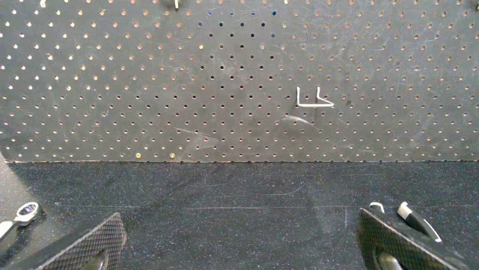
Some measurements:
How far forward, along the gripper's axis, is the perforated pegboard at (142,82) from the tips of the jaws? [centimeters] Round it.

~24 centimeters.

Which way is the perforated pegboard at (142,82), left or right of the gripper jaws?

Left.

